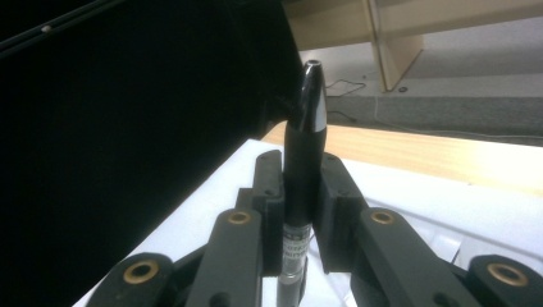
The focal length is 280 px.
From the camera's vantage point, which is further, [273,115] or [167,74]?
[273,115]

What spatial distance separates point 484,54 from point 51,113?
2126 millimetres

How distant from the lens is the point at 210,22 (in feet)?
4.019

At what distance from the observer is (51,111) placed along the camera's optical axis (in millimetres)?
883

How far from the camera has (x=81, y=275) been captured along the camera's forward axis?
0.991 metres

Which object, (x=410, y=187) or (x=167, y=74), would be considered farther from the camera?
(x=167, y=74)

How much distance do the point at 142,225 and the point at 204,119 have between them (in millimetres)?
508

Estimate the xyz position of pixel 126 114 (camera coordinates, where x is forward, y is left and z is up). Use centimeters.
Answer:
(102.5, 53.6, 14.5)

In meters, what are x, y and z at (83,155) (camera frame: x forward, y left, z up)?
(0.952, 0.645, -0.006)

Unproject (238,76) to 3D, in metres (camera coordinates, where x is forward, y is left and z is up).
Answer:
(1.360, 0.158, 0.379)

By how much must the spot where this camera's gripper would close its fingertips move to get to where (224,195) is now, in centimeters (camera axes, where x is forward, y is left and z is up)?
(36.3, 8.8, -6.4)

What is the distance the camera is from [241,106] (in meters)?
1.387

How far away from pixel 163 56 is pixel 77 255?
0.794m

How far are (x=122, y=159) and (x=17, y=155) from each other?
0.953ft

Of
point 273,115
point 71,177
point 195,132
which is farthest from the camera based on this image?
point 273,115

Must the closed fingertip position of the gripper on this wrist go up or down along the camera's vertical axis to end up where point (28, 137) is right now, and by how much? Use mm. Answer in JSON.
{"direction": "up", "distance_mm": 56}

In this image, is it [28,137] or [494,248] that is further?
[28,137]

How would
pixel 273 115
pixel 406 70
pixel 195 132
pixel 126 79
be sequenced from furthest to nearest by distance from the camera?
pixel 406 70
pixel 273 115
pixel 195 132
pixel 126 79

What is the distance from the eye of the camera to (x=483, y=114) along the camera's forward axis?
1309 millimetres

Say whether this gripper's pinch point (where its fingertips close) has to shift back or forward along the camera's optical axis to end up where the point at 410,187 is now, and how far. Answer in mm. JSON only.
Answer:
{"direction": "forward", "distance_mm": 226}

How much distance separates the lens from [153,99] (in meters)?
1.085

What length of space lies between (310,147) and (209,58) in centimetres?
126.8

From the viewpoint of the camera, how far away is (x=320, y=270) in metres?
0.302

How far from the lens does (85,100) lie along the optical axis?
3.068ft

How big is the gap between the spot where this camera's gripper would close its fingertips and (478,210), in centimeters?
27.1

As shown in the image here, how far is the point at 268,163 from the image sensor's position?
9.8 cm

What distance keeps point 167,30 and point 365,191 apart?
1.057 metres
